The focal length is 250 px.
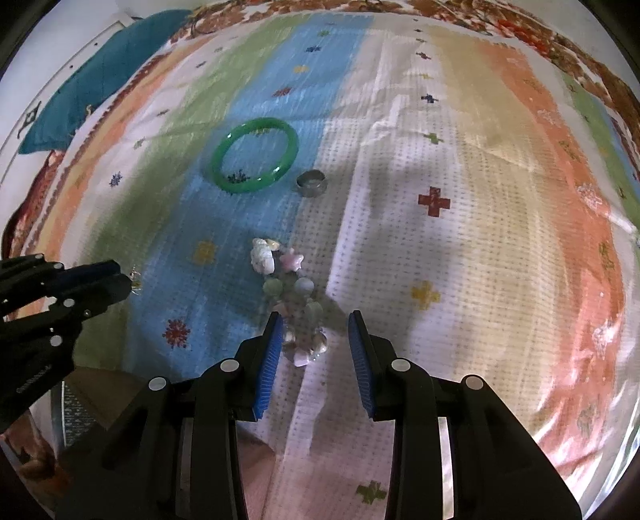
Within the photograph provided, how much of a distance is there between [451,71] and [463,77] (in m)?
0.017

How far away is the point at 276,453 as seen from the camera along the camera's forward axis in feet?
0.350

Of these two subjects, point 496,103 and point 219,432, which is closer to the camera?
point 219,432

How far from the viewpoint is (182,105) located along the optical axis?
0.771ft

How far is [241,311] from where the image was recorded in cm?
13.7

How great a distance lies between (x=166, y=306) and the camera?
0.145 meters

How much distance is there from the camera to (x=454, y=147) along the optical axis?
148 mm

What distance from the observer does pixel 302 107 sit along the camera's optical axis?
0.613 feet

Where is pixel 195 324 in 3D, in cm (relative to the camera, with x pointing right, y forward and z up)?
(-7.8, 13.9, -4.0)

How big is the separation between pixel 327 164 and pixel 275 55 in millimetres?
233

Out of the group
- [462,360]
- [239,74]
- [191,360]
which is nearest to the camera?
[462,360]

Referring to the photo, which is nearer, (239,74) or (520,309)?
(520,309)

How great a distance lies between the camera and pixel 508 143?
0.473 feet

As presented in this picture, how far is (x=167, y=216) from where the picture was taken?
0.175 meters

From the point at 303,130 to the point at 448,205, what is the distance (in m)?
0.123

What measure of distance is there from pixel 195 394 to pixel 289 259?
9.0 centimetres

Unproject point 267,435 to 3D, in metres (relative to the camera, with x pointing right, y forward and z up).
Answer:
(-0.029, 0.111, -0.098)
